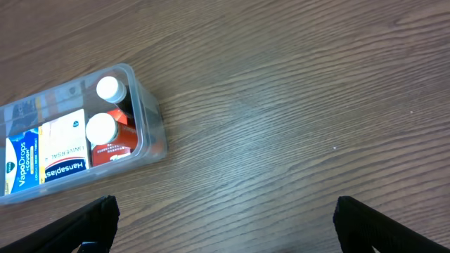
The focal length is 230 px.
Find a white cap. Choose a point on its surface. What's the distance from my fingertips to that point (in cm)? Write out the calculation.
Where the fingertips would meet: at (222, 209), depth ≈ 9.5 cm
White cap: at (111, 90), depth ≈ 27.9 cm
Ahead = object depth - fingertip depth = 27.9 - 9.5 = 18.4 cm
Right of the fingertips ≈ -13.7 cm
Down from the fingertips ≈ -7.8 cm
Distance = √(ahead² + right² + down²) = √(18.4² + (-13.7)² + (-7.8)²) = 24.2 cm
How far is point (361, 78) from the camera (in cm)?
33.5
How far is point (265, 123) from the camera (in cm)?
34.8
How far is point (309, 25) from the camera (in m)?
0.369
